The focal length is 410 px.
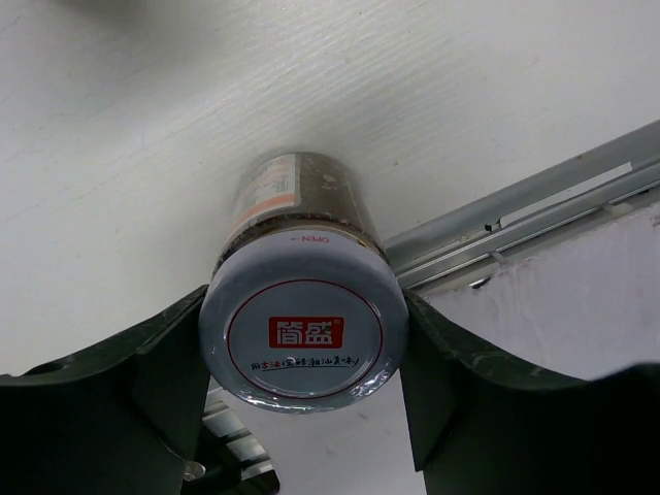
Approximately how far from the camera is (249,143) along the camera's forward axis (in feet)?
0.589

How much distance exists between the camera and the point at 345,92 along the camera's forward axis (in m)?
0.173

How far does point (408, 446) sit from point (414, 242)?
0.161 m

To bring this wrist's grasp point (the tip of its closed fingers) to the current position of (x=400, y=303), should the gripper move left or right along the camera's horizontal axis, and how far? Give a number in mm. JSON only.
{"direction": "right", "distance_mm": 27}

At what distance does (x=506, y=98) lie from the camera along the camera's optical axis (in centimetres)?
17.9

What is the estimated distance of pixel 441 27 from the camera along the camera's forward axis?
0.538ft

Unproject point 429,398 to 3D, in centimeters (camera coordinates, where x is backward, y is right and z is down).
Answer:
(-9.9, 2.6, 3.6)

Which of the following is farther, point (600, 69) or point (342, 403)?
point (600, 69)

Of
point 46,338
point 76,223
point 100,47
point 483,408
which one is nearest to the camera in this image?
point 483,408

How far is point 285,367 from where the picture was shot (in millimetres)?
116

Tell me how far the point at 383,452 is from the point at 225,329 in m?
0.223

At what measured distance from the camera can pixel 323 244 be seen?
108 millimetres

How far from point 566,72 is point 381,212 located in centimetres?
10.2

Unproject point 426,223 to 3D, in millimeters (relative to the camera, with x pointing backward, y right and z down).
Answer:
(-206, 53, -14)

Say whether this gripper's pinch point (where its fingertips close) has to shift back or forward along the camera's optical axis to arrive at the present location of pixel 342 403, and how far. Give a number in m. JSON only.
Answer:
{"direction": "back", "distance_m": 0.026}

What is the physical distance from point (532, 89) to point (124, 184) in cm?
18.9

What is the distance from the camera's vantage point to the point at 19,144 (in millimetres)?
173

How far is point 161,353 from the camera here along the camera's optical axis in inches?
3.64

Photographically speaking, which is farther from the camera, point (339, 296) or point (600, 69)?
point (600, 69)

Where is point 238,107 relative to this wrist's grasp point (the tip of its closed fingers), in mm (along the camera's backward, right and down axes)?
(-23, -30, -78)

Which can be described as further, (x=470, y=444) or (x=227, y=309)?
(x=227, y=309)

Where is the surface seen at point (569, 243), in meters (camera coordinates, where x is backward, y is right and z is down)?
(-0.214, 0.132, -0.004)

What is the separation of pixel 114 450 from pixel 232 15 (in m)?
0.153

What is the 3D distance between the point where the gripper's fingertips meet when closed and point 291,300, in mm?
41

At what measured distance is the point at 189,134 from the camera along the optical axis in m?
0.176

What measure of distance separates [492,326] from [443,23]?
16.3 cm

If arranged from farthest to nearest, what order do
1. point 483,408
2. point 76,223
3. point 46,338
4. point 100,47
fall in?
point 46,338, point 76,223, point 100,47, point 483,408
